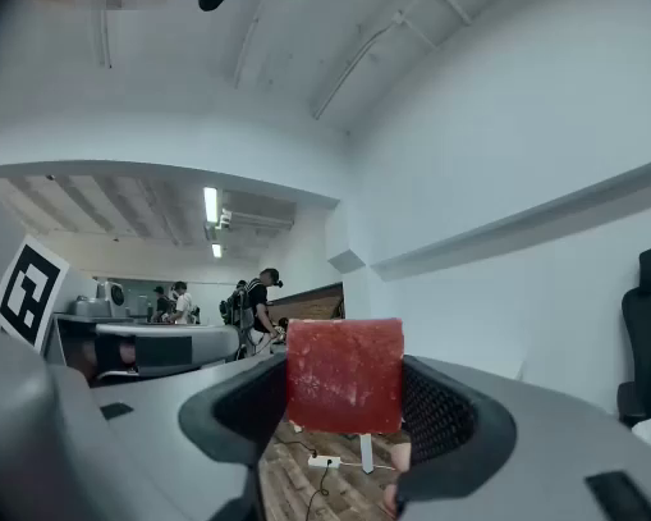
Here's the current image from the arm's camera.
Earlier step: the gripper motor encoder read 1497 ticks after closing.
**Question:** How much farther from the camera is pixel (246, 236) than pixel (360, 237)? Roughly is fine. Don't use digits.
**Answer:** Ten feet

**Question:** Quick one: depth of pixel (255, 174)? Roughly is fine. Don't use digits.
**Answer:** Five feet

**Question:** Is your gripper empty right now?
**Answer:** No, a red block-like object is held between the gripper's jaws.

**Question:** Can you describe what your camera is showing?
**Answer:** A gripper with dark textured pads holds a reddish, squarish object in a white-walled room, with desks and several people in the background.

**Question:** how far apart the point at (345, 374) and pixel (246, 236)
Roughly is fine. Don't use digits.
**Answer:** Seventeen feet

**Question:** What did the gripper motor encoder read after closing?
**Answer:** It read 1497 ticks.

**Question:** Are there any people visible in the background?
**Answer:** Yes, several people.

